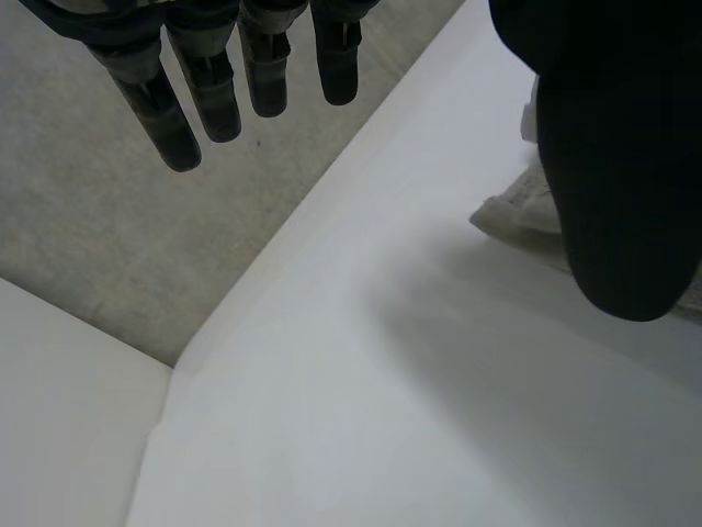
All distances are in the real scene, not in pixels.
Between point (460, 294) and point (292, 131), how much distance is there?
46.2 cm

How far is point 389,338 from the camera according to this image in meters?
0.25

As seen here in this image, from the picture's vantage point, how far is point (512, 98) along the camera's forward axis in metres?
0.31

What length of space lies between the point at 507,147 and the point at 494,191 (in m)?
0.04

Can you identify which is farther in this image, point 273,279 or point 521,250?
point 273,279

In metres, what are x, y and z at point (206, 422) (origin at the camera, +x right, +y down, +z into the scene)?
(-0.137, 0.146, 0.403)

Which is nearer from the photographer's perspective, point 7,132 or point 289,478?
point 289,478

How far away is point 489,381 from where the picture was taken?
182mm

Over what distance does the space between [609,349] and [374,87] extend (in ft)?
1.81

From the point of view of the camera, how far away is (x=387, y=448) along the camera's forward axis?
201 mm

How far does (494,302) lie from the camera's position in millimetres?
205

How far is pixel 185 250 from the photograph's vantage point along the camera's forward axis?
632mm

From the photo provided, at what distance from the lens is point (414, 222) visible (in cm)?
31.4

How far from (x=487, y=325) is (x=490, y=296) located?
16 mm

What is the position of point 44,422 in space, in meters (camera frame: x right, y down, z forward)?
(-0.316, 0.159, 0.438)

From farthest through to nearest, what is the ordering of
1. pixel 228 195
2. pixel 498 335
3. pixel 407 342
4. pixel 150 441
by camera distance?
pixel 228 195 → pixel 150 441 → pixel 407 342 → pixel 498 335

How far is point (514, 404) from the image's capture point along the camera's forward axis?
0.548 feet

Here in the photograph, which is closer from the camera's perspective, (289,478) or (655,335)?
(655,335)

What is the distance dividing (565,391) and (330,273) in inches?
9.69

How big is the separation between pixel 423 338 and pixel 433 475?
0.07m

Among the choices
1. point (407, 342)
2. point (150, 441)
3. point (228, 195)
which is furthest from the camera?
point (228, 195)

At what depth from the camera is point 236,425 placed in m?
0.34

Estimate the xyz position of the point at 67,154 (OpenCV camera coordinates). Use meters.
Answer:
(-0.370, -0.147, 0.554)
